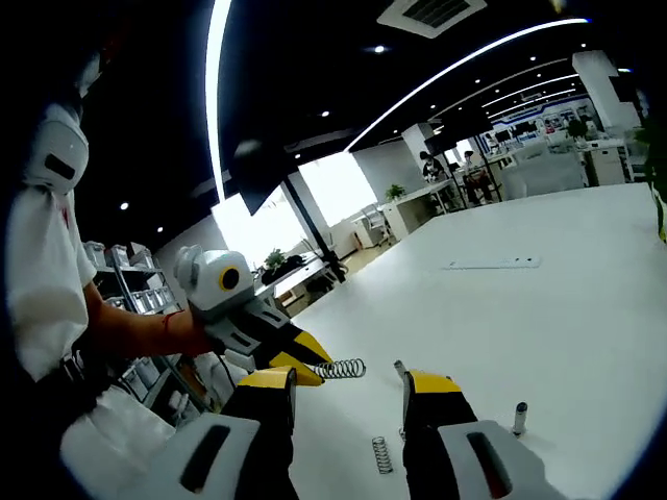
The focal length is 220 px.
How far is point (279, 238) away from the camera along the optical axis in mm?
4543

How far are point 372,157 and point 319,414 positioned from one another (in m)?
6.14

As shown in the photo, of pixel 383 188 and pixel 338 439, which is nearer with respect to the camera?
pixel 338 439

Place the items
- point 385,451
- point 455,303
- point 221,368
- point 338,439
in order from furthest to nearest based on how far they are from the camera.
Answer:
point 221,368 > point 455,303 > point 338,439 > point 385,451

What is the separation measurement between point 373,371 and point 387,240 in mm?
4630

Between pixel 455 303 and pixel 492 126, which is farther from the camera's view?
pixel 492 126

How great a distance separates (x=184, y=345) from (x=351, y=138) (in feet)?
18.67

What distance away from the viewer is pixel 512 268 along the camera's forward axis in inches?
15.31

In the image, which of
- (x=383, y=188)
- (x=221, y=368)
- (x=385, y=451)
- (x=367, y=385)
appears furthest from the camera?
(x=383, y=188)

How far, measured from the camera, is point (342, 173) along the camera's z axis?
5.23m

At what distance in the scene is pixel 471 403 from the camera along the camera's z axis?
0.654 feet

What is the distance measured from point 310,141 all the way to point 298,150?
448mm

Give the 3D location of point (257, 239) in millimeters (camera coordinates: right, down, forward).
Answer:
(-1777, -586, 4340)

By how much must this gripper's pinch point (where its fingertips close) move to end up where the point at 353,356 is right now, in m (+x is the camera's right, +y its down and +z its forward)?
(0.017, 0.121, 0.302)

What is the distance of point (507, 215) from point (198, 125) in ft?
10.39

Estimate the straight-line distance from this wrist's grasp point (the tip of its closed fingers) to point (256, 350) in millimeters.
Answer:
107

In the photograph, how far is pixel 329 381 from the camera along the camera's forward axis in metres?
0.38

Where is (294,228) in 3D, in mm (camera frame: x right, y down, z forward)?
(-1066, -839, 4684)

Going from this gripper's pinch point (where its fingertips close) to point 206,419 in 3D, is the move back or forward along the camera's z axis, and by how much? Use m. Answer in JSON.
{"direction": "back", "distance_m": 0.074}

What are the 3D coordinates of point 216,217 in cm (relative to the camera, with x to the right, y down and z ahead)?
(-264.6, -104.3, 398.6)

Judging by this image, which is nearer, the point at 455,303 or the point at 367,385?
the point at 367,385

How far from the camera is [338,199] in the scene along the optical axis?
517.5 centimetres

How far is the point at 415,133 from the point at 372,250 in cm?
374.6

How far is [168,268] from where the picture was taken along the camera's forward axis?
352.3cm

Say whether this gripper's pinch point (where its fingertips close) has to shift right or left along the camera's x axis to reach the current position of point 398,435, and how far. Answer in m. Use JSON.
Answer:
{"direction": "right", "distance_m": 0.064}

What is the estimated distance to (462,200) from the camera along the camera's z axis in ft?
11.77

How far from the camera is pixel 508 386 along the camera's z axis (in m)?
0.18
